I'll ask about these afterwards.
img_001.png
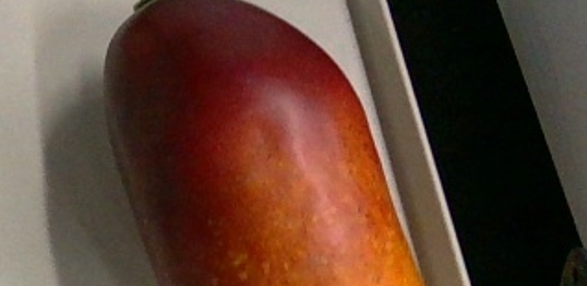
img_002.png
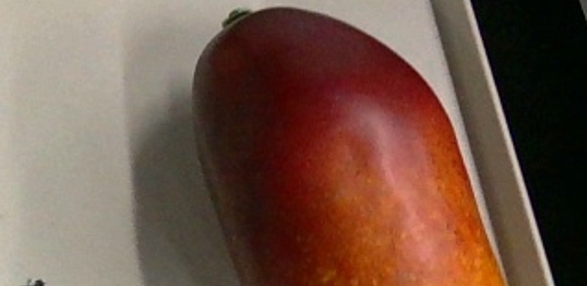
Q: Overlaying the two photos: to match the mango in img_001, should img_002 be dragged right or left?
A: left
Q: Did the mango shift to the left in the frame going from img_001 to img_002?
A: no
